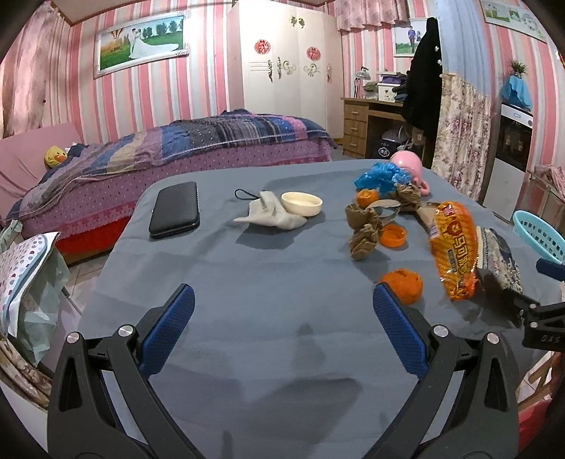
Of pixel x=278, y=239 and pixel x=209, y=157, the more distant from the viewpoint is pixel x=209, y=157.
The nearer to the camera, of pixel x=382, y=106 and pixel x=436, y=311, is pixel x=436, y=311.
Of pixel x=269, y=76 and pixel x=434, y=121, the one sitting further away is pixel x=269, y=76.
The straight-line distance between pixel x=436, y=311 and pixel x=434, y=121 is 6.0 ft.
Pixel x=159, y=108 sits 7.4 ft from the camera.
